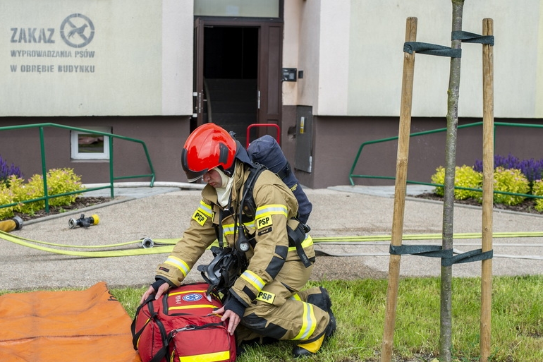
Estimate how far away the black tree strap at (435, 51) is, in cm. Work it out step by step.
Endpoints: (403, 46), (461, 52)
True size: about 30.9 cm
Size in the image = sqrt((461 - 403)^2 + (52 - 46)^2) = 58 px
Focal length: about 700 px
Depth = focal length * true size / size in the image = 700 * 30.9 / 58 = 372.9 cm
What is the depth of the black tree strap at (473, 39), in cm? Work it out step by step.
Endpoints: (451, 35), (494, 40)
True size: about 23.6 cm
Size in the image = sqrt((494 - 451)^2 + (40 - 35)^2) = 43 px
Depth = focal length * true size / size in the image = 700 * 23.6 / 43 = 384.2 cm
